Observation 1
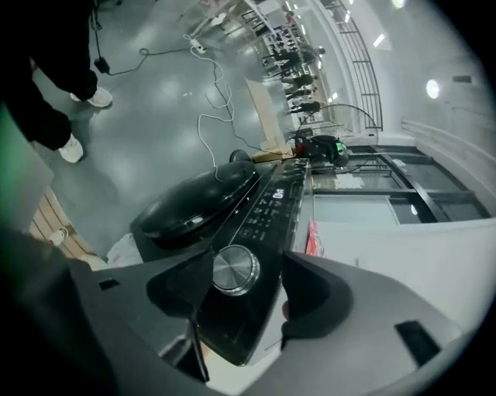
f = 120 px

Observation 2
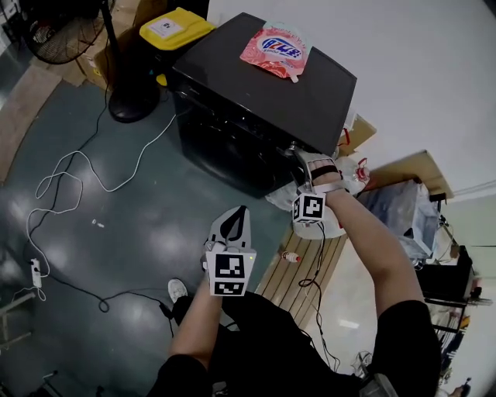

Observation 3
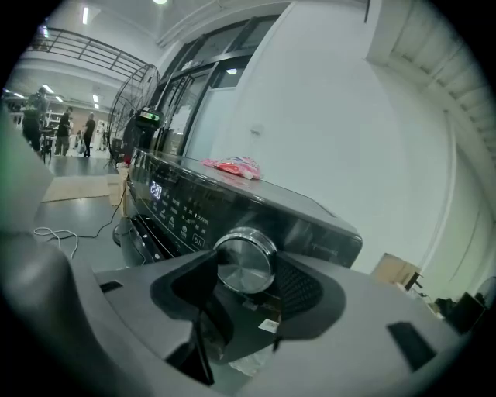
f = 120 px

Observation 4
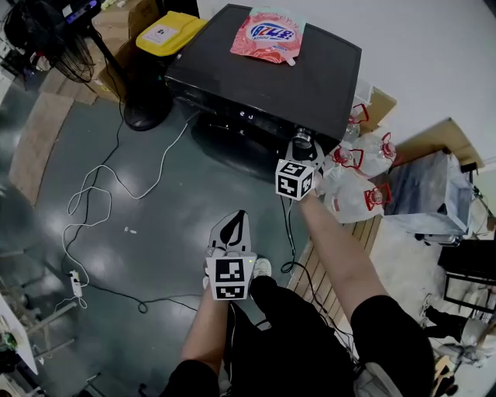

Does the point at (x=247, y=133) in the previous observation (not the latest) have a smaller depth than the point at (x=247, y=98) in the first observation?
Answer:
yep
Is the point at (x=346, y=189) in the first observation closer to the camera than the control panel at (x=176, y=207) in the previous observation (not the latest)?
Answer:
nope
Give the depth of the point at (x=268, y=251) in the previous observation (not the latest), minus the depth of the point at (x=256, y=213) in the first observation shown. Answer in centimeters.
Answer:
-14.1 cm
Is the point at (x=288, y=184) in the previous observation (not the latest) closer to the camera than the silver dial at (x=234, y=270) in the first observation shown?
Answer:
nope
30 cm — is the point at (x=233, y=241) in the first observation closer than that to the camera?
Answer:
yep
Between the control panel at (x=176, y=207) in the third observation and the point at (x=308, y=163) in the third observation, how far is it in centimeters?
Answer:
approximately 82.4 cm
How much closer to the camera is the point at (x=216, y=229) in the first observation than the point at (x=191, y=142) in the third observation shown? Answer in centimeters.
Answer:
144.7 cm
